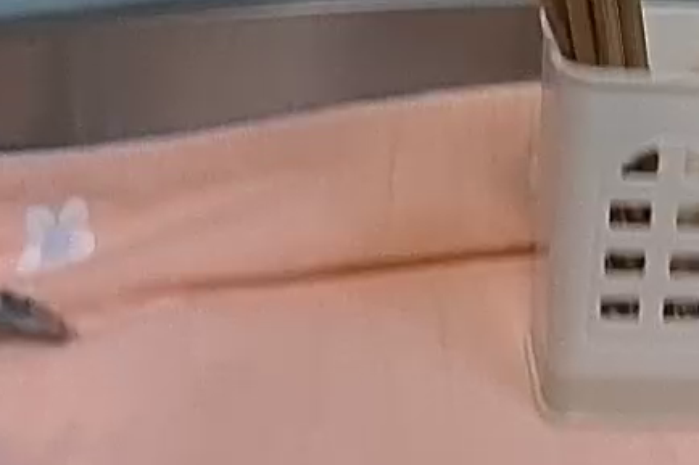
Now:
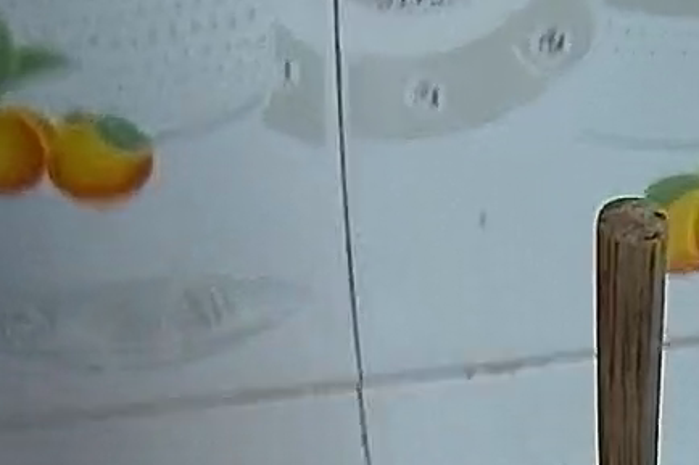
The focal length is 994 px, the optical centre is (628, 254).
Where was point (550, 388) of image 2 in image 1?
out of view
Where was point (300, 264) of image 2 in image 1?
out of view
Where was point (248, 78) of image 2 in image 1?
out of view
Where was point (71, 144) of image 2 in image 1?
out of view
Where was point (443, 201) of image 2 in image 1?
out of view
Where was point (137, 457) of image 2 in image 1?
out of view
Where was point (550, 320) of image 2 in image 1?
out of view
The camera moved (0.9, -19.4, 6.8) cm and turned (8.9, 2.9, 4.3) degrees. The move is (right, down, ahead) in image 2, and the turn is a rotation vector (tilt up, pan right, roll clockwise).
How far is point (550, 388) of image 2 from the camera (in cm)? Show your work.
In image 1: out of view, so can't triangulate
Depth by eye ≈ 36.3 cm
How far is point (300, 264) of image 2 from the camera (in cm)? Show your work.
In image 1: out of view, so can't triangulate
Depth by eye ≈ 31.0 cm
